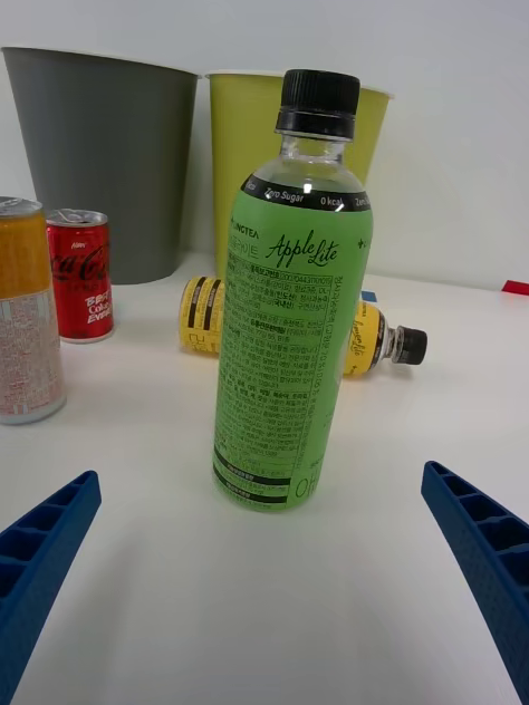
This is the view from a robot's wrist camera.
What distance separates the yellow-label bottle located at [203, 316] from the camera (cm)? Reply in plain English.
The distance from the camera to the yellow-label bottle located at [203, 316] is 35.6 cm.
Where in the image do you see the light green bin, and how far from the camera (in cm)?
[246, 161], 44.9 cm
Could you work out the distance between the surface at [19, 58] and the surface at [63, 15] (cm)? Reply in plain English.
Going straight from the surface at [19, 58] to the surface at [63, 15] covers 19.3 cm.
